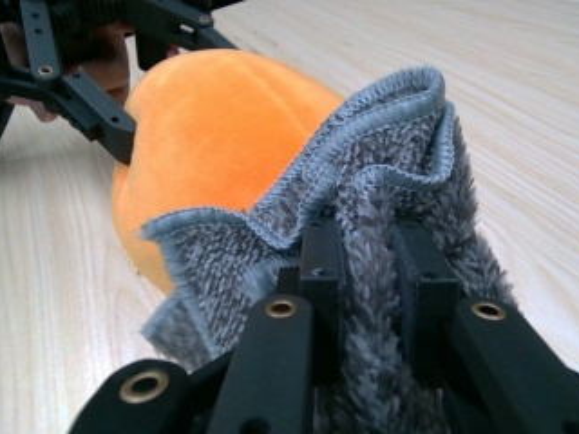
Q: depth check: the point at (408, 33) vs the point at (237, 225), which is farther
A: Comparing the point at (237, 225) and the point at (408, 33), the more distant object is the point at (408, 33).
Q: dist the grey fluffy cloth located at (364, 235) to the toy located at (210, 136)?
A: Between the grey fluffy cloth located at (364, 235) and the toy located at (210, 136), the distance is 79 mm.
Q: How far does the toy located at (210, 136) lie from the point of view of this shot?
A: Relative to the camera, the toy located at (210, 136) sits at a depth of 142 mm.
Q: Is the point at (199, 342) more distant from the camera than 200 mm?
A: Nope
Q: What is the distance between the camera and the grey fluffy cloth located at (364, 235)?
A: The distance from the camera to the grey fluffy cloth located at (364, 235) is 85 mm.
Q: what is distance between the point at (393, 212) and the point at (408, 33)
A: The point at (408, 33) lies at a distance from the point at (393, 212) of about 384 mm.
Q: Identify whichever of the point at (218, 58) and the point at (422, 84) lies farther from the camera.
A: Comparing the point at (422, 84) and the point at (218, 58), the more distant object is the point at (218, 58).
